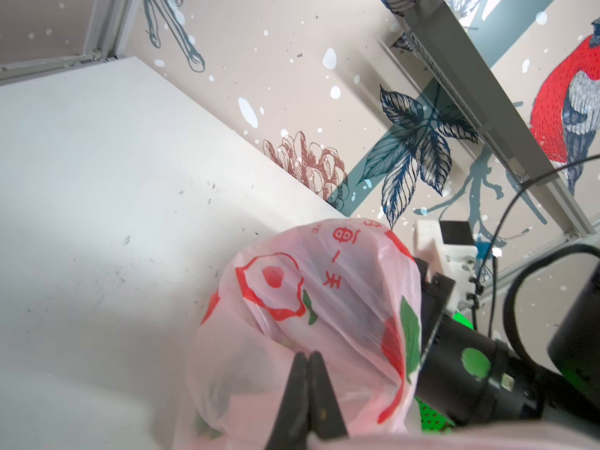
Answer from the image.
Prompt: Depth reading at point (314, 403)?
(a) 15.2 cm
(b) 7.0 cm
Response: (b)

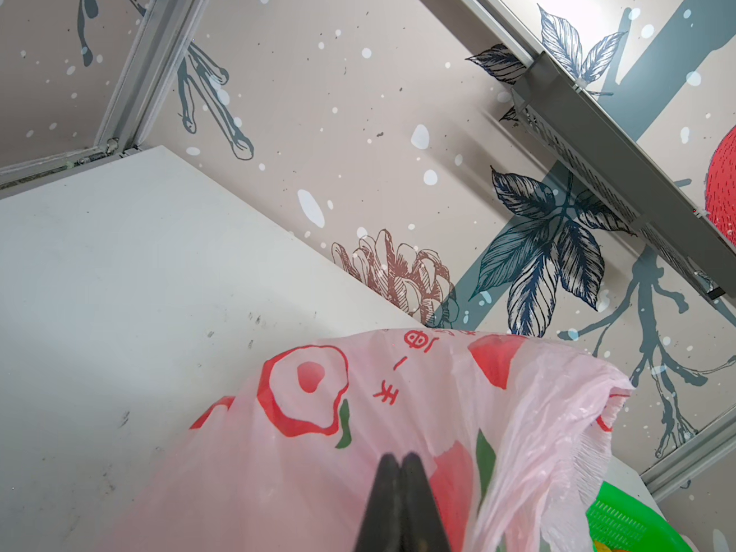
Prompt: Depth reading at point (86, 3)?
(a) 39.7 cm
(b) 19.0 cm
Response: (a)

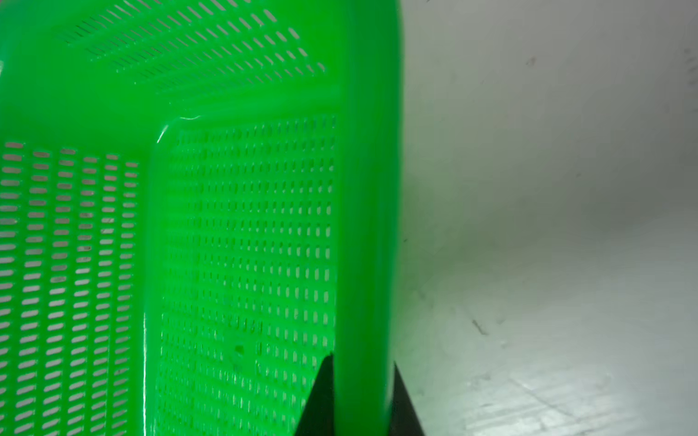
Prompt: Depth reading at point (579, 84)?
(a) 3.8 cm
(b) 13.1 cm
(c) 7.1 cm
(d) 24.5 cm
Response: (b)

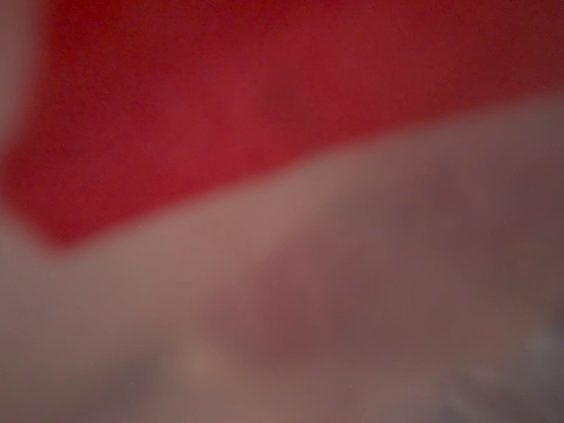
Prompt: Depth reading at point (384, 396)?
(a) 37.4 cm
(b) 6.1 cm
(c) 20.4 cm
(d) 11.1 cm
Response: (b)

